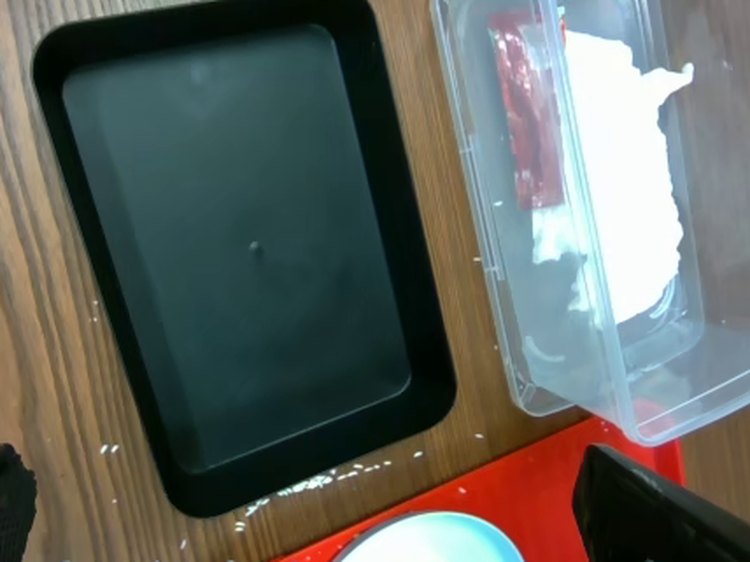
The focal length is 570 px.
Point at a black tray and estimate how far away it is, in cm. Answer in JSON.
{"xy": [216, 100], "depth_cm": 33.8}
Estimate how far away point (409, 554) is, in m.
0.395
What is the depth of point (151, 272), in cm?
33.3
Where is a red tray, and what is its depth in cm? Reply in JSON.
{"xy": [516, 492], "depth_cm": 42.6}
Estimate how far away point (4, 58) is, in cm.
30.3
